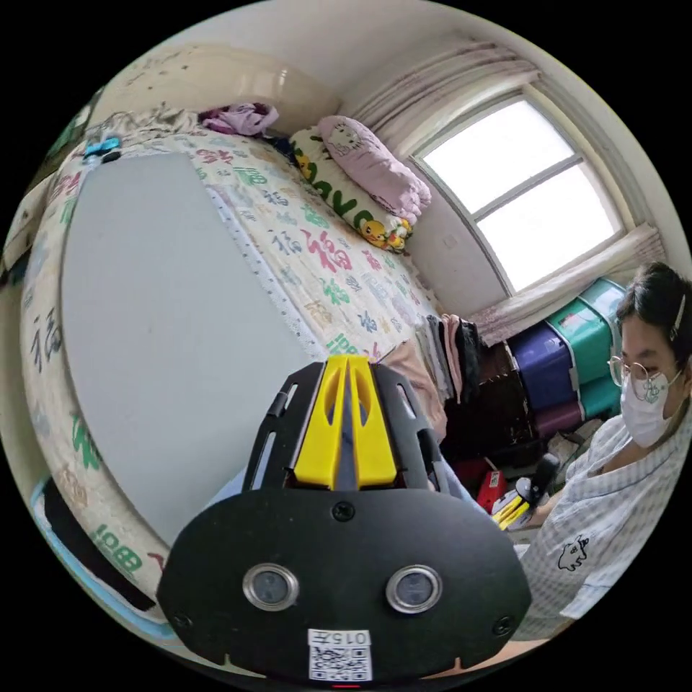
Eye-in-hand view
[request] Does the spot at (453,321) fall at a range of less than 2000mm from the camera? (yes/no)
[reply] yes
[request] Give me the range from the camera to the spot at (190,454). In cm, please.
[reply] 24.1cm
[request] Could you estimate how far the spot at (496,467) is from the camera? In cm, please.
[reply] 111.5cm
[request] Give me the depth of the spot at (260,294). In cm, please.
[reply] 47.4cm
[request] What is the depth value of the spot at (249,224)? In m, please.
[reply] 0.548m
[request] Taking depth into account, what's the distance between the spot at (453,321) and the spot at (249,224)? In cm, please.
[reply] 101.1cm
